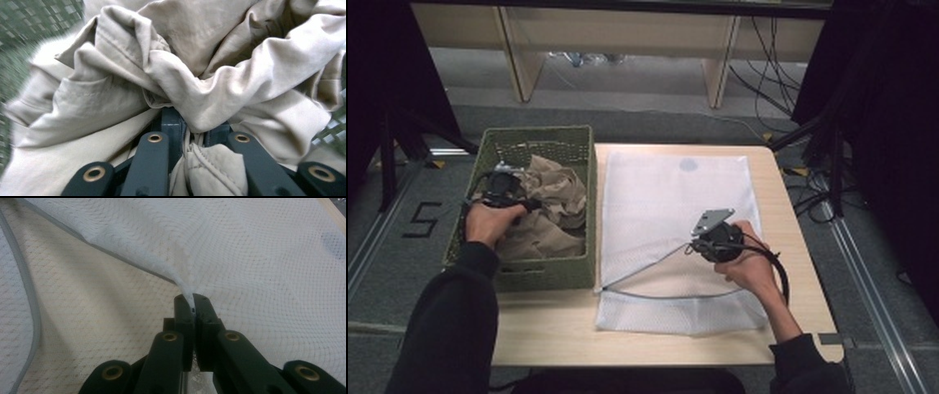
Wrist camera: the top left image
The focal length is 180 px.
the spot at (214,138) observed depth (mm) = 91
